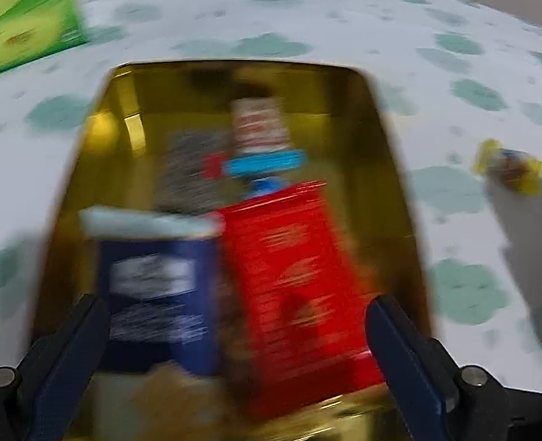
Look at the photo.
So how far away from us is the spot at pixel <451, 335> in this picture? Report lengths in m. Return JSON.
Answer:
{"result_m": 0.196}
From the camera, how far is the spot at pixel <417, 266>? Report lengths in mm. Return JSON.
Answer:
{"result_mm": 167}
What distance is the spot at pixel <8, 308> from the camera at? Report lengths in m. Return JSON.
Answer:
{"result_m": 0.179}
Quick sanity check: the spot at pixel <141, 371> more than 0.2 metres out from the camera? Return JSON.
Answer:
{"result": false}
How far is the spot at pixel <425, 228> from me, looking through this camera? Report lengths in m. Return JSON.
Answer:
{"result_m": 0.233}
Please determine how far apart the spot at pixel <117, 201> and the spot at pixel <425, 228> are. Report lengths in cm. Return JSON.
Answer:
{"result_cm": 19.9}
